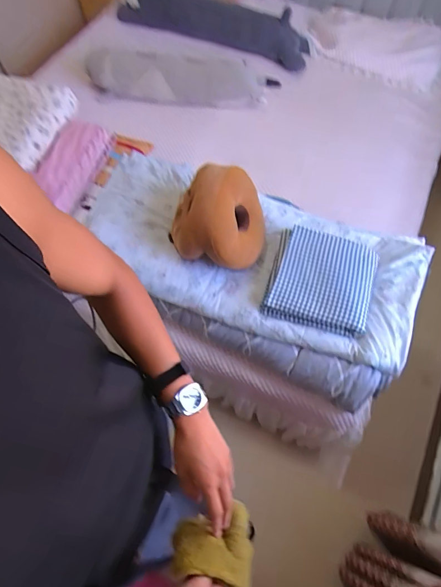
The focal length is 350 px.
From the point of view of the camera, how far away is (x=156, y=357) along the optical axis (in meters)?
0.501

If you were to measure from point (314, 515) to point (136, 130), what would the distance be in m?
2.021

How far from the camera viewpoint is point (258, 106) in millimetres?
1653

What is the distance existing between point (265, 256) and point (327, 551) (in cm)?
138.1

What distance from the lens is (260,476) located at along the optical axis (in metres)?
1.816

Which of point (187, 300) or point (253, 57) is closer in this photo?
point (187, 300)

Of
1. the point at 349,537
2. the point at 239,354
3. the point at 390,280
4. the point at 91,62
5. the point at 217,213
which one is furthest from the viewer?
the point at 91,62

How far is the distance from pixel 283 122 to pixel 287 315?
3.663 ft

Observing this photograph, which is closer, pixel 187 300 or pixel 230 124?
pixel 187 300

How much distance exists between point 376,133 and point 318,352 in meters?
1.220

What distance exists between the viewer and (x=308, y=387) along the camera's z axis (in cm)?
107.5

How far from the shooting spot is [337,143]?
66.39 inches

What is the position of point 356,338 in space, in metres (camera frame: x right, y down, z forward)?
(0.393, 0.131, 0.981)

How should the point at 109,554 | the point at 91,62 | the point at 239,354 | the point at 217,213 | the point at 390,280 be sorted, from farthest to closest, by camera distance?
the point at 91,62
the point at 239,354
the point at 390,280
the point at 217,213
the point at 109,554

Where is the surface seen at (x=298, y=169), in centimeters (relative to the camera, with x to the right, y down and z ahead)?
(36.5, -57.2, 166.0)

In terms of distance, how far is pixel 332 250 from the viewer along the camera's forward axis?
1.107 metres

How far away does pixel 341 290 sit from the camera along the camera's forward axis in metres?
1.049

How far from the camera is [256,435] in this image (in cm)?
189.7

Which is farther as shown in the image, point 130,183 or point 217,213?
point 130,183

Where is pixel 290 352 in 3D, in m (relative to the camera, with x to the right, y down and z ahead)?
(0.212, 0.178, 1.024)

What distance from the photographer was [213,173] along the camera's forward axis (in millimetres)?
999

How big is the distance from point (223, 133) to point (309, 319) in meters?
1.080

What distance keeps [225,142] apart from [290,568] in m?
2.017
